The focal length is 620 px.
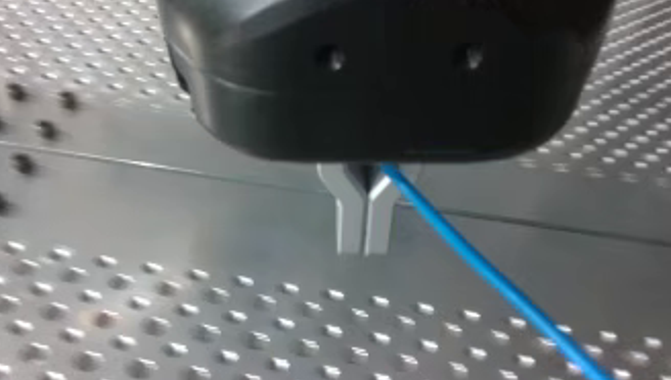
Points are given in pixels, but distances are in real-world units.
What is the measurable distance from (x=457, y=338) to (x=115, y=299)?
0.143 metres

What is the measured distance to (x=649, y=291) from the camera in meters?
0.301

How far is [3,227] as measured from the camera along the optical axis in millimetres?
275

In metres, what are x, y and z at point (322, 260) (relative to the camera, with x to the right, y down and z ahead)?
(-0.006, 0.033, 0.287)

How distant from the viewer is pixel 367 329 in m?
0.259

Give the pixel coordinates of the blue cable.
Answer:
(510, 299)

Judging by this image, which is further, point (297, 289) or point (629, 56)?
point (629, 56)

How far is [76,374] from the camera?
0.225 meters

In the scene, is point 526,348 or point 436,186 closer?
point 526,348

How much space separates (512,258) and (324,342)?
0.358 ft

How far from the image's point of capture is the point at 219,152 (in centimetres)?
33.9

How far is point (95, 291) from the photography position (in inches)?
10.03

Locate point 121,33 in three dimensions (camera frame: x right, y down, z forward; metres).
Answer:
(-0.146, -0.107, 0.425)

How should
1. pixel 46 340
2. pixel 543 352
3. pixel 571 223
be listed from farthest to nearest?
1. pixel 571 223
2. pixel 543 352
3. pixel 46 340

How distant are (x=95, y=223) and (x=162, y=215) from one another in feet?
0.100

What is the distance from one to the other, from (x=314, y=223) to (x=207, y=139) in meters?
0.086

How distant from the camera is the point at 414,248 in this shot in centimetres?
30.1

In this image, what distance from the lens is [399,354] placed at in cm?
25.2
